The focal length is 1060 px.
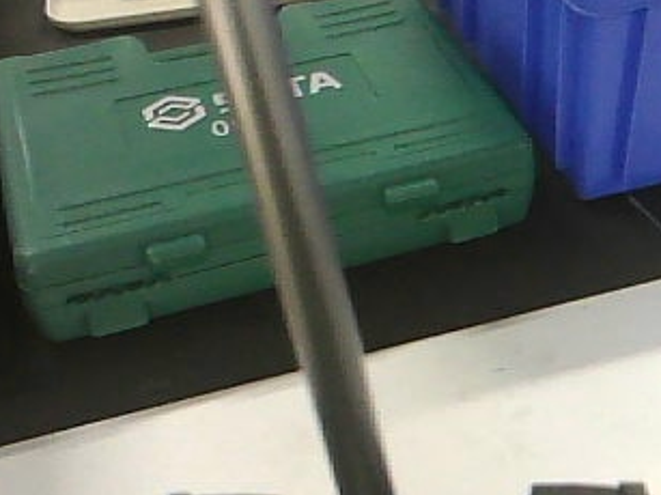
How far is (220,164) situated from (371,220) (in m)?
0.105

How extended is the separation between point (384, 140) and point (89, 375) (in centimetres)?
24.4

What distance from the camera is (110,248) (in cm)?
65.8

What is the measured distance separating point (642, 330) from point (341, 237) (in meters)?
0.214

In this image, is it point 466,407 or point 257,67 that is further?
point 466,407

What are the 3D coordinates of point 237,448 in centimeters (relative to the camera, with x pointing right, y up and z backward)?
(-5.7, -12.5, -66.1)

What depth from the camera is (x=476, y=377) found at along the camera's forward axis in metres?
0.691

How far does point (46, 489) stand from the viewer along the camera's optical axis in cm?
65.1

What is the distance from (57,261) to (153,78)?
7.66 inches

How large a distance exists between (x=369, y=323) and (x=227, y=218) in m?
0.122

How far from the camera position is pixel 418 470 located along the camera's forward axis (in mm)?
636

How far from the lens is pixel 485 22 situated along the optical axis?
33.71 inches

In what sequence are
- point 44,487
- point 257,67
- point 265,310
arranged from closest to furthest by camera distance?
point 257,67 → point 44,487 → point 265,310

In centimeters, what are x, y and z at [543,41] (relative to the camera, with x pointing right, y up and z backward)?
(14.9, 14.4, -74.4)

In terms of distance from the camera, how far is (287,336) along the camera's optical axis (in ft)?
2.320

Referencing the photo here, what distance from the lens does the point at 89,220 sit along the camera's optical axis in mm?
669

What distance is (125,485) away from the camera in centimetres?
64.7

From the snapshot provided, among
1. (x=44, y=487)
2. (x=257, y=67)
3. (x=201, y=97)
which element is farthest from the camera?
(x=201, y=97)

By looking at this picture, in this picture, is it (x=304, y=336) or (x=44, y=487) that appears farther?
(x=44, y=487)

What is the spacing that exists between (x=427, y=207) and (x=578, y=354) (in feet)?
0.460

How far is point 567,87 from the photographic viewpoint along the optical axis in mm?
716

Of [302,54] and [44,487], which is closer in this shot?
[44,487]

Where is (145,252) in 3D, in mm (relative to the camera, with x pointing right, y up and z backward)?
(-113, -4, -665)
